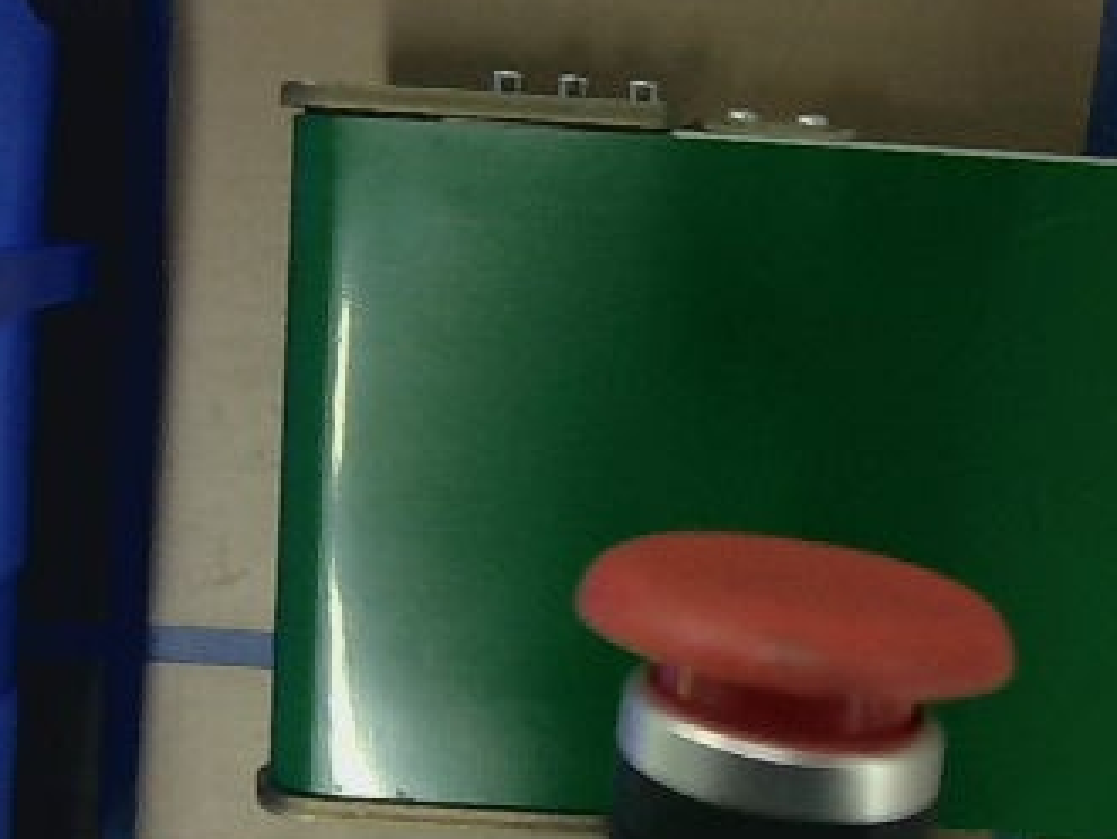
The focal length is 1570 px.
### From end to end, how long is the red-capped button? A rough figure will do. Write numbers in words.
Five centimetres.

